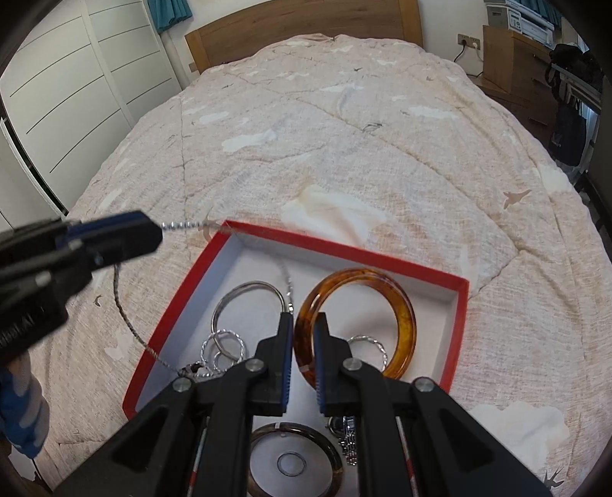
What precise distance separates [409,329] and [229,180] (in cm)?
29.2

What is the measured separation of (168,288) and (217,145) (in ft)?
1.04

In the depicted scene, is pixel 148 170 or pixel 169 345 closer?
pixel 169 345

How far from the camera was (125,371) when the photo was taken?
0.544 feet

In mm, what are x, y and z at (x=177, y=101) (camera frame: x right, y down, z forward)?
(-636, -743, 883)

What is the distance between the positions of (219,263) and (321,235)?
9.8 centimetres

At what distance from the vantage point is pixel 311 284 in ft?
0.63

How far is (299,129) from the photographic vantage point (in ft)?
1.26

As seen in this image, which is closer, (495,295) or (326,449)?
(326,449)

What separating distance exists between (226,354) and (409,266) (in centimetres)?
15.3

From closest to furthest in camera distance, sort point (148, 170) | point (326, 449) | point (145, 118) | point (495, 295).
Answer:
point (326, 449), point (495, 295), point (148, 170), point (145, 118)

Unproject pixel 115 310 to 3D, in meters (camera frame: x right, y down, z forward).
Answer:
(-0.235, 0.073, 0.214)

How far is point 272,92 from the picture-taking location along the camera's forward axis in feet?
1.94

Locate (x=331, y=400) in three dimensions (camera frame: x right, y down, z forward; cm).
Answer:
(0.9, 4.9, 6.5)

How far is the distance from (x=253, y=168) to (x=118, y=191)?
1.287 feet

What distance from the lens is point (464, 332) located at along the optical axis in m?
0.14

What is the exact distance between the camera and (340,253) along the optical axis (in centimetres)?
17.1

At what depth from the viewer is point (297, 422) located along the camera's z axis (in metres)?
0.13

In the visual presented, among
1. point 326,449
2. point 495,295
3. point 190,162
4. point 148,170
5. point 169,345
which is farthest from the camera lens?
point 148,170

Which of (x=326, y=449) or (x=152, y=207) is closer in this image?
(x=326, y=449)

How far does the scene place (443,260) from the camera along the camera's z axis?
174 mm

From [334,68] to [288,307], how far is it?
824mm

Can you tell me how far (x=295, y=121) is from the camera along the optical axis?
1.339ft
